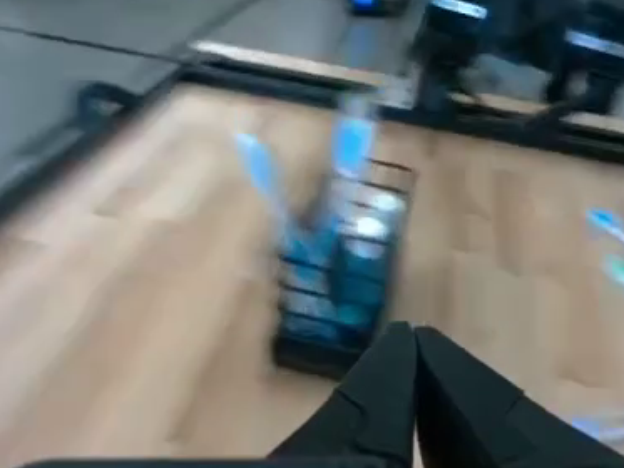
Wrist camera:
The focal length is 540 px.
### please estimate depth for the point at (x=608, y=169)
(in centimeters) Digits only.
51.6

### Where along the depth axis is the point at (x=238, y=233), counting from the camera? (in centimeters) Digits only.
43.9

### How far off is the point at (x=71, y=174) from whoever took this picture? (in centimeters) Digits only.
49.1

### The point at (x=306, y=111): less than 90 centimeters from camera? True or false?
True

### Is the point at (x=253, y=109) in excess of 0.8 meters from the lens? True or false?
False

